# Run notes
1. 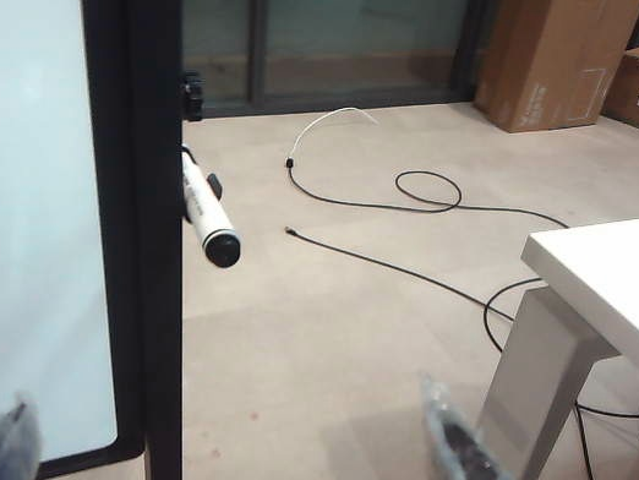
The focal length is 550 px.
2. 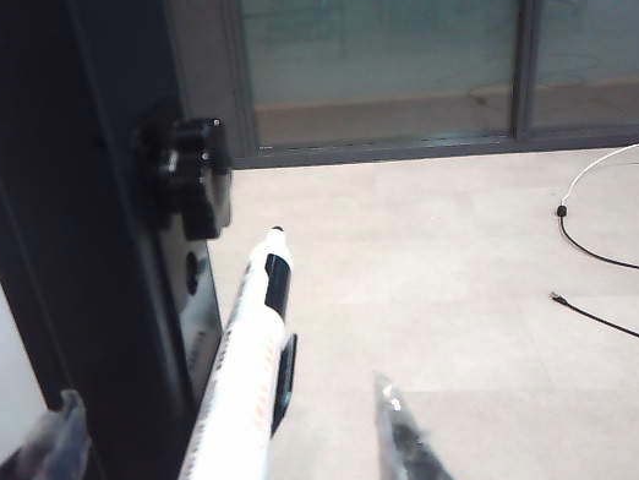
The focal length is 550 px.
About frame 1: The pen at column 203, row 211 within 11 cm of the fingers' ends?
no

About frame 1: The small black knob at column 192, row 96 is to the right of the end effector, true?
no

